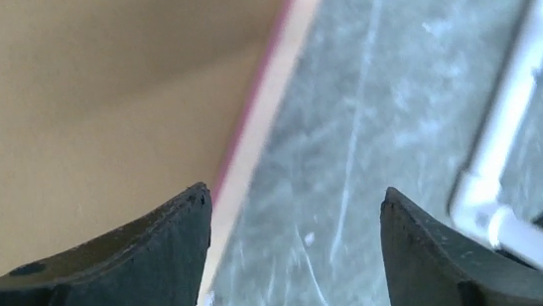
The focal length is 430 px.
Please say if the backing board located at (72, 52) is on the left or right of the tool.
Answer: left
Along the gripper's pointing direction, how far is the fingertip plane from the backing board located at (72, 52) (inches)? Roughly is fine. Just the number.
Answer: 3
